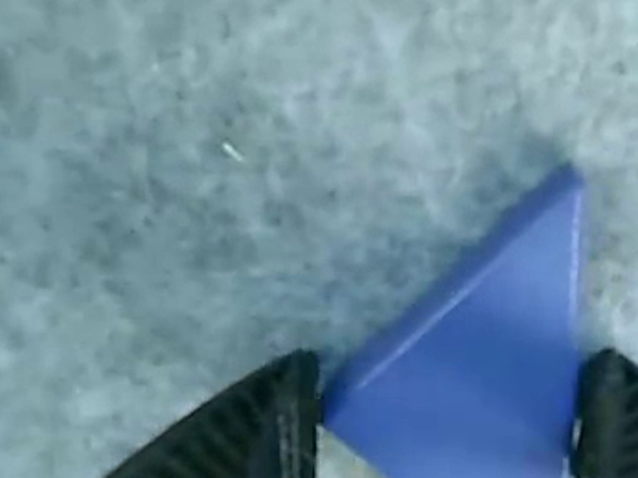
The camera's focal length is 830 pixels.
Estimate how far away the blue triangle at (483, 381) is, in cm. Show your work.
Actual size ≈ 3.1 cm
Edges: (339, 371), (573, 388)
Size in pixels = √((573 − 339)² + (388 − 371)²) = 235 px
Depth = focal length × actual size / size in pixels = 830 × 3.1 / 235 = 10.9 cm
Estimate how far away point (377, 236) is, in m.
0.112
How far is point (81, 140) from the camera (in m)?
0.110
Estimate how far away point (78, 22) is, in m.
0.105
